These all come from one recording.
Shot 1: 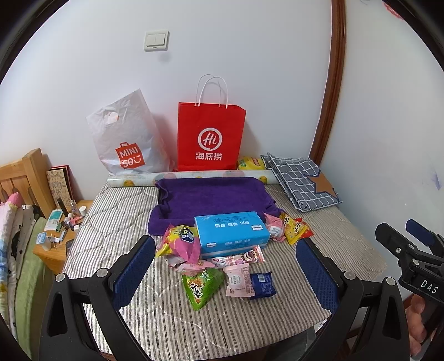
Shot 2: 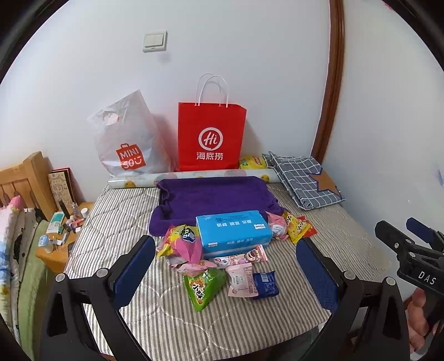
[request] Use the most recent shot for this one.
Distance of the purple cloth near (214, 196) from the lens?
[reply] 54.6 centimeters
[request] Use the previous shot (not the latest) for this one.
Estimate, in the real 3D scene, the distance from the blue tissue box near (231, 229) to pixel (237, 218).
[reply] 3.7 centimeters
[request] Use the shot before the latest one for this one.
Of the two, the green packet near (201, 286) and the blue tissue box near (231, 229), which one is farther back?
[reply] the blue tissue box
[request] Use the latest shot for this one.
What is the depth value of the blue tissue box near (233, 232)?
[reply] 34.5 centimeters
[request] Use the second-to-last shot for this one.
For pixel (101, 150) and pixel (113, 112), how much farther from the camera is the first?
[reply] 8.8 centimeters
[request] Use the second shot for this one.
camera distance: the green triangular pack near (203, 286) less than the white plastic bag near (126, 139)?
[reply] yes
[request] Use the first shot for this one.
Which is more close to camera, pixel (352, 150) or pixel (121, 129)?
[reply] pixel (121, 129)
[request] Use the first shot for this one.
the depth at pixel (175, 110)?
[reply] 59.2 centimeters
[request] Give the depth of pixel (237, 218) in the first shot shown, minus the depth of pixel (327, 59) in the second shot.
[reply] -15.8 centimeters
